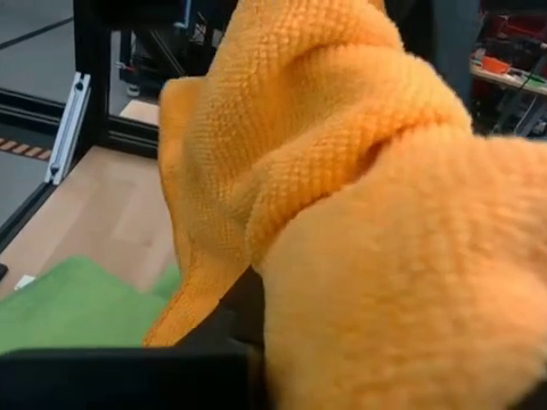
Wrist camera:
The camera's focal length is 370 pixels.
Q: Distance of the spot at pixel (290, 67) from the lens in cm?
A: 9.1 centimetres
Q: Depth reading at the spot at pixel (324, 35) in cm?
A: 8.6 centimetres
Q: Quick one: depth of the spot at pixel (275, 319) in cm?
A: 6.5 centimetres
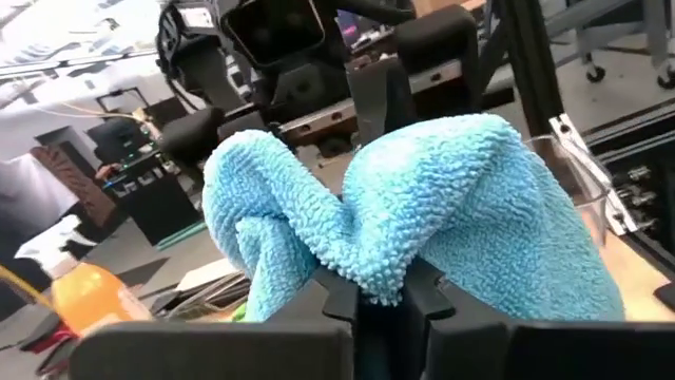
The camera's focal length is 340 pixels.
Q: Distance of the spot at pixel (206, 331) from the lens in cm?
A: 3.4 centimetres
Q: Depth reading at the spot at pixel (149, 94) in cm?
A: 527.1 centimetres
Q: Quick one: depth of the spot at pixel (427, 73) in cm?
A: 17.6 centimetres
